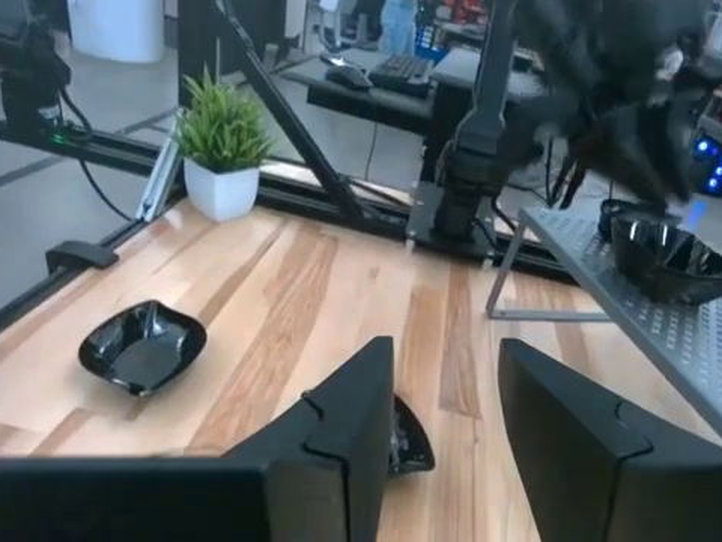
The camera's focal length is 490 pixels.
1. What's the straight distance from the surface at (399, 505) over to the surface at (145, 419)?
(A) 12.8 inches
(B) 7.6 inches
B
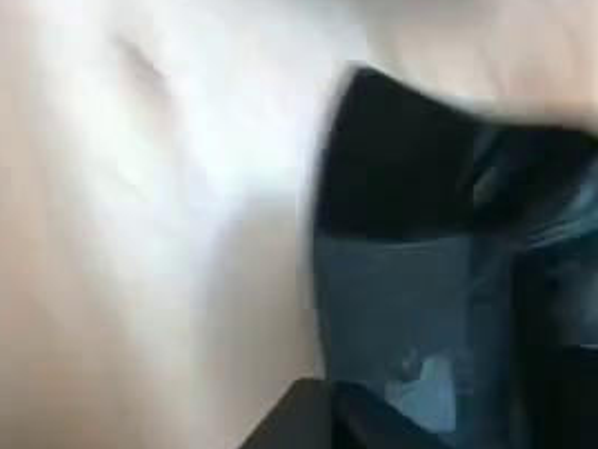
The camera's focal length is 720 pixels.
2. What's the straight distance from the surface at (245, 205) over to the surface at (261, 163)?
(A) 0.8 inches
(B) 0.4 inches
B
